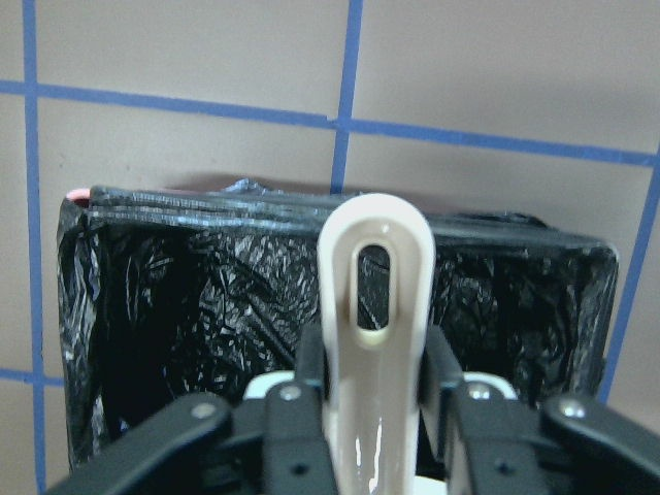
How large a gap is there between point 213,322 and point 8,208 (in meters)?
0.188

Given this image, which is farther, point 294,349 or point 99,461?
point 294,349

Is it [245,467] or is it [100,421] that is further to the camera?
[100,421]

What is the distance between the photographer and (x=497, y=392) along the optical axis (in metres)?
0.106

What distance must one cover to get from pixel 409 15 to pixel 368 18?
2.9 centimetres

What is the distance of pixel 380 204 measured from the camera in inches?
5.13

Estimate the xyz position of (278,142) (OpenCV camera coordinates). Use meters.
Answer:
(-0.042, -0.078, 0.358)

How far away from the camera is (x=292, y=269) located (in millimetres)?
357

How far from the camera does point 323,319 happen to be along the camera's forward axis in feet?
0.456

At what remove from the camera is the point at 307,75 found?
13.64 inches

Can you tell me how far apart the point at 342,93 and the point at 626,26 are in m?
0.203

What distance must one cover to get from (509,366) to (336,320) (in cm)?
24.0

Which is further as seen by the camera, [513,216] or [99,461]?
[513,216]

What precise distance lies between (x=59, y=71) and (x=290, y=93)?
0.574 feet

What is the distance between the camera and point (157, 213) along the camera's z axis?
25.3cm

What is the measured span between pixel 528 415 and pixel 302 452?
55 mm

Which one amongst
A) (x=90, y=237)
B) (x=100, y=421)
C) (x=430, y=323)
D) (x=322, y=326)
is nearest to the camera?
(x=322, y=326)

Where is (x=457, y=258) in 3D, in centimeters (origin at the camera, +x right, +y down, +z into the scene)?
(8.7, 0.9, 34.0)

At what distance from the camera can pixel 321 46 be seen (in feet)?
1.125

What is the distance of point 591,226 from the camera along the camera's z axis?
35.8 cm

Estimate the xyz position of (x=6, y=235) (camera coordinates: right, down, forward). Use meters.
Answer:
(-0.265, -0.008, 0.383)

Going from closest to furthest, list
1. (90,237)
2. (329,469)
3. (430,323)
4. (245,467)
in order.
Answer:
(329,469) → (245,467) → (90,237) → (430,323)

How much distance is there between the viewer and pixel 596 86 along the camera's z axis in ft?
1.108
